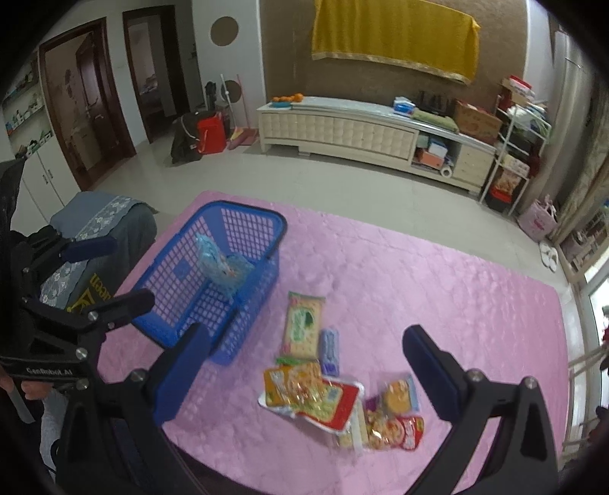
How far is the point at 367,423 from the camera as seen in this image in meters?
0.264

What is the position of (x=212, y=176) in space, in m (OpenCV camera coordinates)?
(-0.664, -0.591, 1.501)

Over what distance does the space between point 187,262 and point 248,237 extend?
4.90 inches

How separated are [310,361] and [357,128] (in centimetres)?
144.7

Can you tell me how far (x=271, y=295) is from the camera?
41.9cm

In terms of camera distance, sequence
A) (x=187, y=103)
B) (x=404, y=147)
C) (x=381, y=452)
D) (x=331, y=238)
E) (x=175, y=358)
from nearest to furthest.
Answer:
(x=175, y=358), (x=381, y=452), (x=331, y=238), (x=404, y=147), (x=187, y=103)

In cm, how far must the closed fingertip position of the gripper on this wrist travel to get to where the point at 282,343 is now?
25.7

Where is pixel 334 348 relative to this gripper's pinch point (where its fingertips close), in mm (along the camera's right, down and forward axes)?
(43, 100, 209)

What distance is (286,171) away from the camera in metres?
1.485

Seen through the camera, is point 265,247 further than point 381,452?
Yes

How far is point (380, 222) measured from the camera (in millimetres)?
1170

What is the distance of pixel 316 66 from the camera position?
1310mm

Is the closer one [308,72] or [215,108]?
[308,72]

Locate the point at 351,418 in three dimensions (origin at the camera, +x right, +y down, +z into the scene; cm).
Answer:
(6.4, 22.0, 26.5)

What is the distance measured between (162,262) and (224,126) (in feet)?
6.121

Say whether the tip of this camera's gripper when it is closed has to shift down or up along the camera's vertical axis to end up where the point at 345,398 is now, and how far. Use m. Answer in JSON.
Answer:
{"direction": "down", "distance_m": 0.161}

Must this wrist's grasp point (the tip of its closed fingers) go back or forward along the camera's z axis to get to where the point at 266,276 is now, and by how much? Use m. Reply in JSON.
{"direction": "forward", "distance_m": 0.215}

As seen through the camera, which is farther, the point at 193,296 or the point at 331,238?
the point at 331,238

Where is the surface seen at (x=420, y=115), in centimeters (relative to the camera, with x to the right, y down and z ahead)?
(72.1, -90.5, 112.6)

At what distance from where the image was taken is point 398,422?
263 millimetres

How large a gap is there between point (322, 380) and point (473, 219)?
144.1 cm

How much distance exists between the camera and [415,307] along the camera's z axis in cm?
39.5

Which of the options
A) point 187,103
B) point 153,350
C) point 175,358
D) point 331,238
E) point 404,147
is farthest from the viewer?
point 187,103

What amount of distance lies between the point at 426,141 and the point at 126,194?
7.708ft

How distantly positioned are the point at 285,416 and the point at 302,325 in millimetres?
150

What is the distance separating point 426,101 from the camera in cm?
121.4

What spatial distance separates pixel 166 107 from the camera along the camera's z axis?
2.602m
